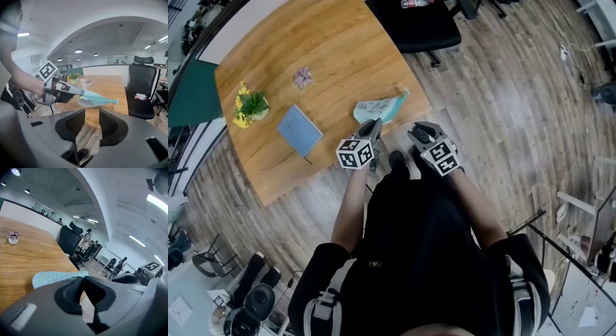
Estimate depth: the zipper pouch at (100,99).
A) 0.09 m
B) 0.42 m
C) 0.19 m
C
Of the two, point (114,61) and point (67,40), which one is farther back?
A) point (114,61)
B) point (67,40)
A
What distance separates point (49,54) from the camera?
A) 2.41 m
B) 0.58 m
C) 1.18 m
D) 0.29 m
A
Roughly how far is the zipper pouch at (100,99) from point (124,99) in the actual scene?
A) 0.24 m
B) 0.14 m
A
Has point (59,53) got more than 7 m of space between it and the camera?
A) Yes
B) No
B
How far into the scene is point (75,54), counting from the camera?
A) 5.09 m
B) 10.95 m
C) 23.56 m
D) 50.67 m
A
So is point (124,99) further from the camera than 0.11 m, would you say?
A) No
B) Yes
B
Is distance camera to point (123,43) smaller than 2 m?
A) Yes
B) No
B
